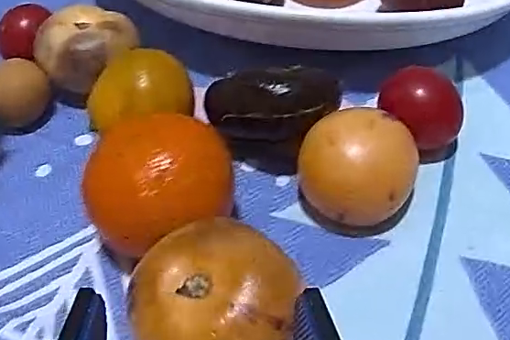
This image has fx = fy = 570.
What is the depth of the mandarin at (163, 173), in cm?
16.5
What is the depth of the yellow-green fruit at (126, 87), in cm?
19.6
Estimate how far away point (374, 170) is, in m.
0.162
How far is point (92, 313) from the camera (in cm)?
10.8
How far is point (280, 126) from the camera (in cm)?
18.2
